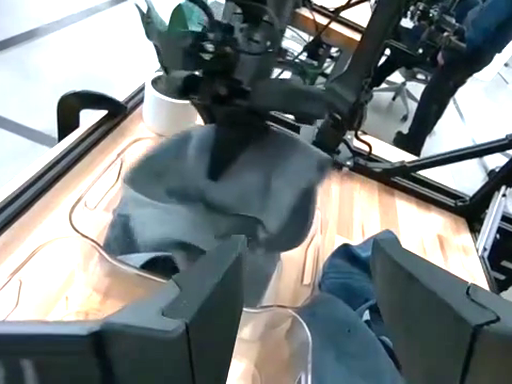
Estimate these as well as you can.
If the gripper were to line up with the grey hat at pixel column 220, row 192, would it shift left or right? Left.
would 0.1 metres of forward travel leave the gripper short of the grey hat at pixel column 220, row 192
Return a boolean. True
